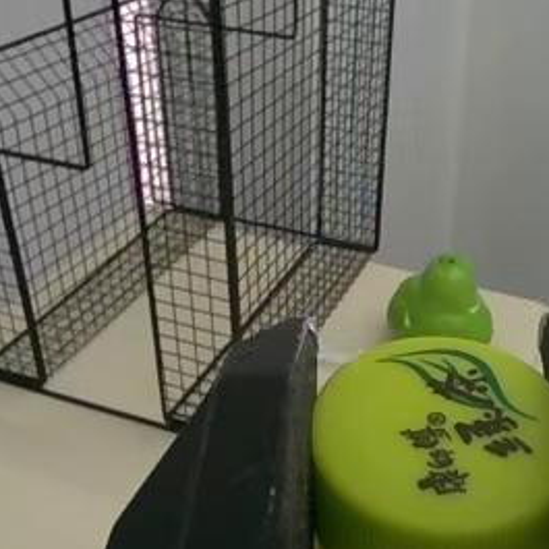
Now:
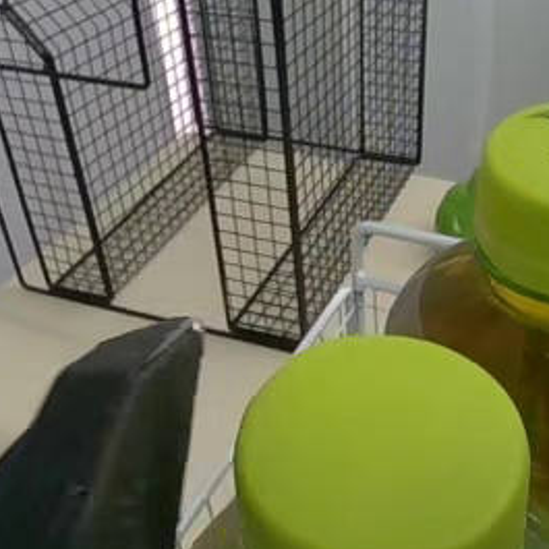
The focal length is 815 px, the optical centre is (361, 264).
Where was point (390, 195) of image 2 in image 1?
[344, 284]
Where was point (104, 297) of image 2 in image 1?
[36, 380]
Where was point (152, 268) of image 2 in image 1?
[90, 350]
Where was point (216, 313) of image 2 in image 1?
[152, 404]
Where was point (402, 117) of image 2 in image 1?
[360, 204]
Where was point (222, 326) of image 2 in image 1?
[158, 417]
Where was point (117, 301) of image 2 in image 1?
[49, 385]
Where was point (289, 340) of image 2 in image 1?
hidden
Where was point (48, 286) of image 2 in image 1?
out of view
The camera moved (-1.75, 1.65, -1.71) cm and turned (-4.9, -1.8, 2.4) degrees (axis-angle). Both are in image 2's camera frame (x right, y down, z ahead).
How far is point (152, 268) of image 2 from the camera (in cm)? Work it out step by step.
In image 1: (90, 350)
Lens distortion: small
Without the rotation = (90, 350) rotated by (4.9, 1.8, -2.4) degrees = (122, 290)
Shift in x = 122 - 152 = -30 px
Pixels from centre = 122 - 361 = -239 px
Depth = (focal length * move right - pixels from centre * move ahead) / shift = (815 * (-1.75) - (-239) * (-1.71)) / (-30) = (-1426.25 - 408.69) / (-30) = -1834.94 / (-30) = 61.2 cm
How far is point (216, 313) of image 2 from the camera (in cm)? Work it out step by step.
In image 1: (152, 404)
Lens distortion: small
Without the rotation = (152, 404) rotated by (4.9, 1.8, -2.4) degrees = (186, 340)
Shift in x = 186 - 216 = -30 px
Pixels from centre = 186 - 361 = -175 px
Depth = (focal length * move right - pixels from centre * move ahead) / shift = (815 * (-1.75) - (-175) * (-1.71)) / (-30) = (-1426.25 - 299.25) / (-30) = -1725.5 / (-30) = 57.5 cm
